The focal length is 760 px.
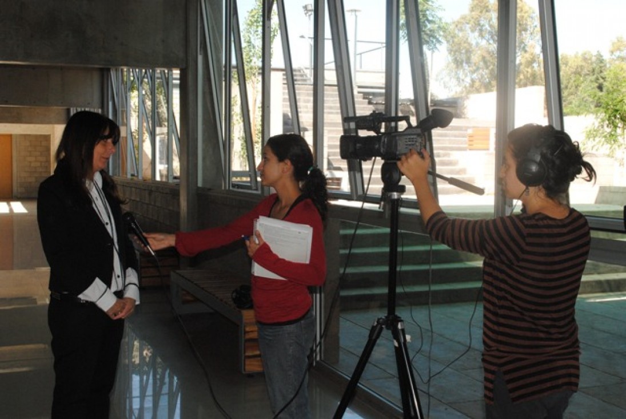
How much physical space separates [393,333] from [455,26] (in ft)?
7.23

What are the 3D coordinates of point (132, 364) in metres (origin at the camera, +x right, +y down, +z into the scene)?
(-1.32, 1.13, 5.57)

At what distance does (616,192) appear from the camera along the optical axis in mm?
3102

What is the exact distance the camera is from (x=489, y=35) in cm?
388

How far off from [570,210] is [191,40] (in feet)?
24.4

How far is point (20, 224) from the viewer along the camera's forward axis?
18.0 metres

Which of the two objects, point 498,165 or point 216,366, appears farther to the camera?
point 216,366

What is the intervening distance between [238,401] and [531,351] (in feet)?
10.0

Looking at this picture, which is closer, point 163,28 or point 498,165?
point 498,165

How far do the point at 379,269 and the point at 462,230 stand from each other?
276 cm

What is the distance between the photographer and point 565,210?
2.01 metres

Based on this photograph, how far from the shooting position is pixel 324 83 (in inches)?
229

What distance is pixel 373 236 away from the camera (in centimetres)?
487

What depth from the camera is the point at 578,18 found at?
10.7 feet

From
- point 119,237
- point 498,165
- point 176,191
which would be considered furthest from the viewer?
point 176,191

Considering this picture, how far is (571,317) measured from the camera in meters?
2.01

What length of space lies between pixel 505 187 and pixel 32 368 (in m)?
4.36

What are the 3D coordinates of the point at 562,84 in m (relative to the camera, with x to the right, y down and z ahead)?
(1.12, -0.56, 3.43)

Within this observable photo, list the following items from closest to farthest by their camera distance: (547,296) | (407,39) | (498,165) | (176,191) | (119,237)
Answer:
(547,296), (119,237), (498,165), (407,39), (176,191)

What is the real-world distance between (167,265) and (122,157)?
23.0 feet

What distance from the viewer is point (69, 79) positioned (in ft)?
50.1

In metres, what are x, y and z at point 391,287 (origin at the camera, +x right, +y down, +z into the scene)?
(0.28, 0.27, 2.69)
